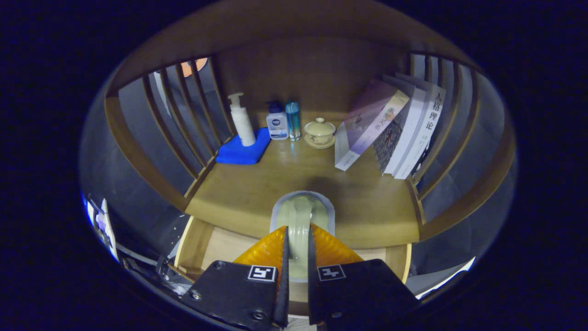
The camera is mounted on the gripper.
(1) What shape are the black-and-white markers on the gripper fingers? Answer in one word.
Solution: Square
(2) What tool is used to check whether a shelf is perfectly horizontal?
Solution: A spirit level
(3) Between the spot at pixel [406, 90] and the spot at pixel [189, 238], which is at greater depth?
Solution: spot at pixel [189, 238]
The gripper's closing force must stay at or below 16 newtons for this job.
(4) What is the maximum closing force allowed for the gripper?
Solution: The closing force may be at most 16 newtons.
(5) distance the spot at pixel [254, 89] and the spot at pixel [189, 238]
In cm, please. Digits only.
Solution: 49.4
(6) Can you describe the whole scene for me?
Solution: A wooden piece of furniture with slatted sides holds a white pump bottle on a folded blue cloth, two small bottles, a lidded cup and some leaning books. Below the top surface a drawer is pulled open. A gripper with orange fingertips is in front, near a translucent pale object.
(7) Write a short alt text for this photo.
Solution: A gripper with orange fingertips reaches toward a wooden cabinet with an open drawer and small household items on top.
(8) Q: distance between the drawer at [220, 243] and the lidded cup at [319, 132] (cm)? Digits only.
Solution: 44.3
